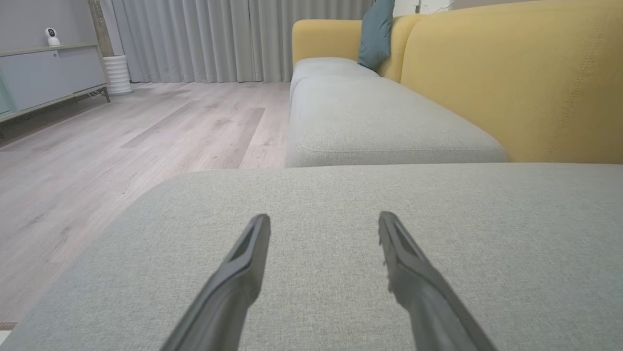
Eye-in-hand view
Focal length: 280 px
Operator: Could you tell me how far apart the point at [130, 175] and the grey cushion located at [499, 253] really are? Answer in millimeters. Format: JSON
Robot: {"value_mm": 1445}
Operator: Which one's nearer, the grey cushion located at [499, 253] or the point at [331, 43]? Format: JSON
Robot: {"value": "grey cushion located at [499, 253]"}
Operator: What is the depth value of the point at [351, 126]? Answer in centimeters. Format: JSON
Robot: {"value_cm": 73}
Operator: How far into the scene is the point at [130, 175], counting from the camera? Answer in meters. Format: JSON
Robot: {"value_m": 1.29}
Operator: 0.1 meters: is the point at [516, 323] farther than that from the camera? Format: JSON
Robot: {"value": true}
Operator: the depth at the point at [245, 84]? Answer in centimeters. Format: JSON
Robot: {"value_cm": 352}
